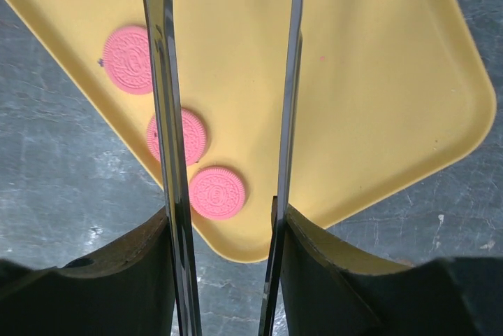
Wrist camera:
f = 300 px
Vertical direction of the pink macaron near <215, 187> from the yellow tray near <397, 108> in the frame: down
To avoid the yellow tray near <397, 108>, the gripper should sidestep left.
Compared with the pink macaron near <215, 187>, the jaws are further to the right in the image.
